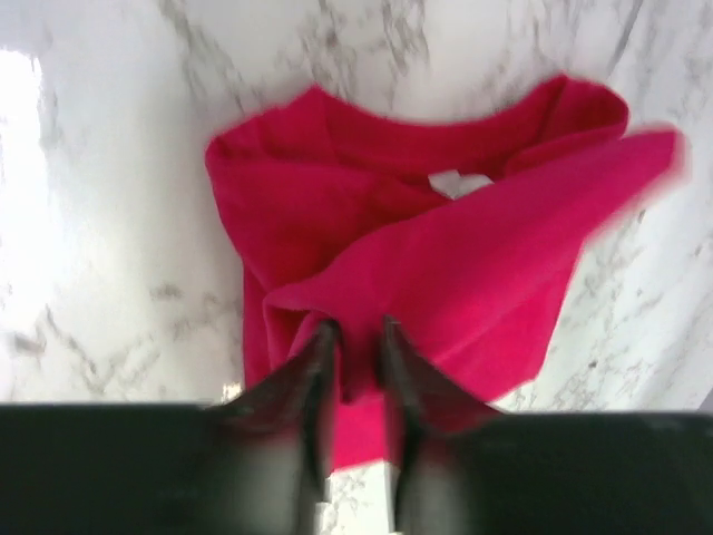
Estimate the left/right move needed to align the gripper with the fabric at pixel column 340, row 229. (Unit: inches)
Answer:
That's 0.3 inches left.
How far must the end effector move forward until its tips are level with the fabric? (Unit: inches)
Answer:
I'd say 2.5 inches.
